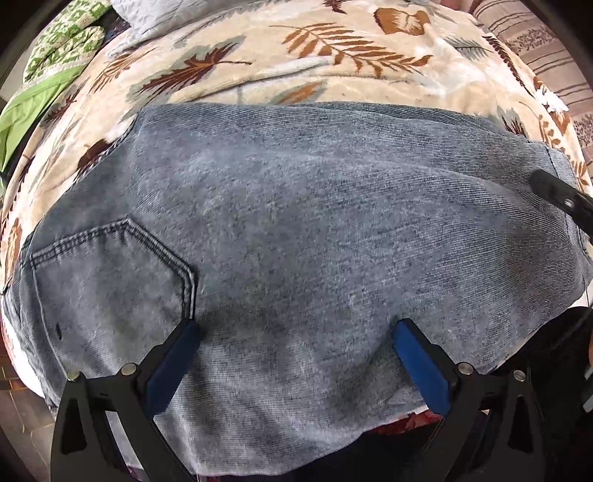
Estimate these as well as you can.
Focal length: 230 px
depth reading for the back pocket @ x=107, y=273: 10.5 cm
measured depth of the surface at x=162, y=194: 10.7 cm
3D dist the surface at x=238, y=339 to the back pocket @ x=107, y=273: 9.5 cm
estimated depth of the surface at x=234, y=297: 9.8 cm
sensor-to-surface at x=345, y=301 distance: 9.7 cm
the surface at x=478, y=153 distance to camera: 10.2 cm
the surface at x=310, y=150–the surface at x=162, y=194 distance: 8.3 cm
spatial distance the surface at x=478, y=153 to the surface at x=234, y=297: 17.1 cm
